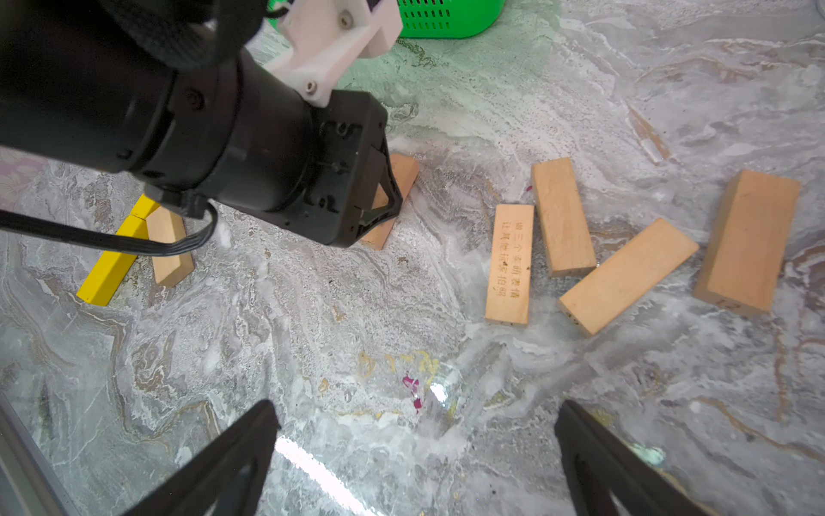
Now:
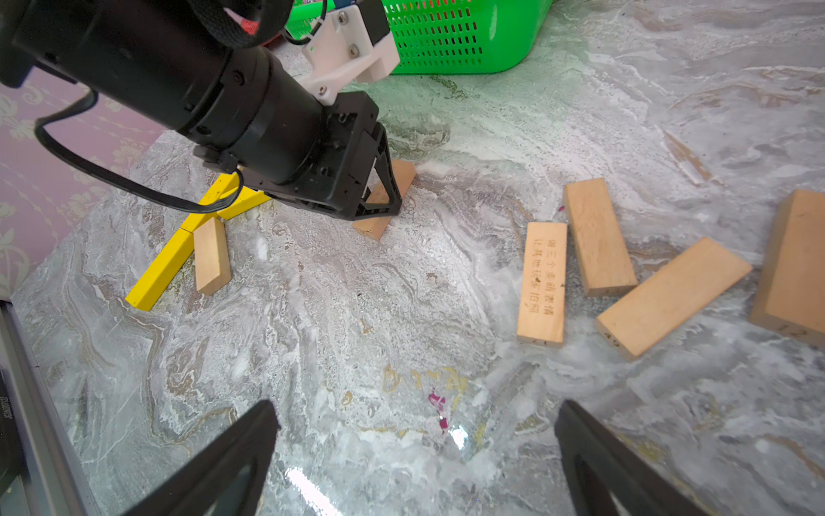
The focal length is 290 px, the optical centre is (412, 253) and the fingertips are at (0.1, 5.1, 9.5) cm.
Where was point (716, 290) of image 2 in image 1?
[667, 269]
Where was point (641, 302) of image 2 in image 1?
[600, 282]
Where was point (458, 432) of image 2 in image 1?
[431, 411]
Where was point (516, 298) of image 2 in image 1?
[485, 280]
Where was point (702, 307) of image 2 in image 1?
[654, 285]
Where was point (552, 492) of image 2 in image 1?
[516, 459]
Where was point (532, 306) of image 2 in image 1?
[499, 290]
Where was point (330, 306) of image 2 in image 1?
[301, 294]
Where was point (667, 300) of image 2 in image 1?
[623, 280]
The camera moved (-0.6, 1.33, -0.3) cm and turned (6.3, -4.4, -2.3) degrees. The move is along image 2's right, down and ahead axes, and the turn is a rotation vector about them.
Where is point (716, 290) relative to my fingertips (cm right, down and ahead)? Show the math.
Same point in image 1: (667, 269)
Lens distortion: small, but non-square pixels can throw off triangulation
Estimated depth: about 14.9 cm
Right of the camera = (x - centre x) * depth / focal length = (716 - 412) * 14.9 / 290 = 15.6 cm
Down from the camera = (y - centre y) * depth / focal length = (290 - 253) * 14.9 / 290 = 1.9 cm
From the fingertips = (right, down, depth) - fingertips = (15.6, 1.9, 14.9) - (0.1, 5.1, 9.5) = (15.5, -3.2, 5.4) cm
Between the fingers? no
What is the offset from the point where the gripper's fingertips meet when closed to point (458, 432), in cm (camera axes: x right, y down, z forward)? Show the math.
Same point in image 1: (431, 411)
Lens distortion: small
Without the rotation = (431, 411) rotated by (-6.3, 4.4, 2.3) degrees = (448, 458)
Disparity in y = 458 - 432 = 26 px
Pixels from centre = 458 - 253 = 205 px
Depth = (focal length * move down - pixels from centre * move ahead) / disparity = (290 * 1.33 - 205 * (-0.3)) / 26 = (385.7 - (-61.5)) / 26 = 447.2 / 26 = 17.2 cm
Right of the camera: about 2.7 cm
Down from the camera: about 9.9 cm
From the fingertips = (right, down, depth) - fingertips = (2.7, 9.9, 17.2) - (0.1, 5.1, 9.5) = (2.6, 4.8, 7.7) cm
Between the fingers? no
